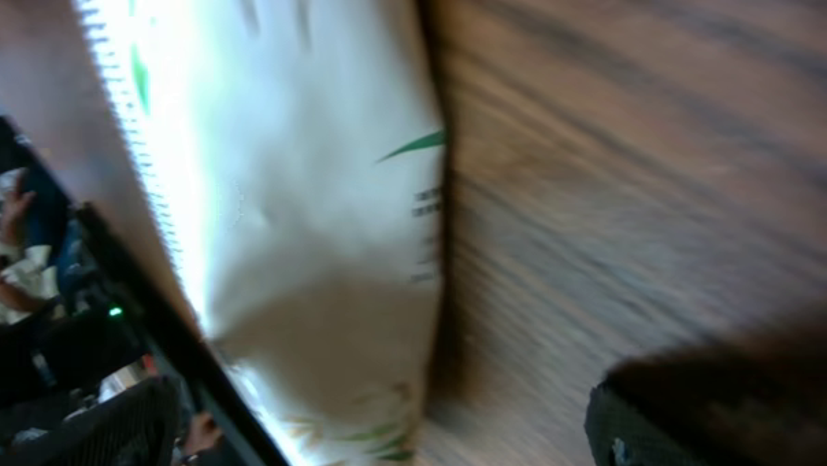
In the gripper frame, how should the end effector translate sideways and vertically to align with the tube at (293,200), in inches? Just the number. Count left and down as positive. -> 0.7, -1.6
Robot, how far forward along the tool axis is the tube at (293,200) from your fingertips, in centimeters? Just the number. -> 1.3
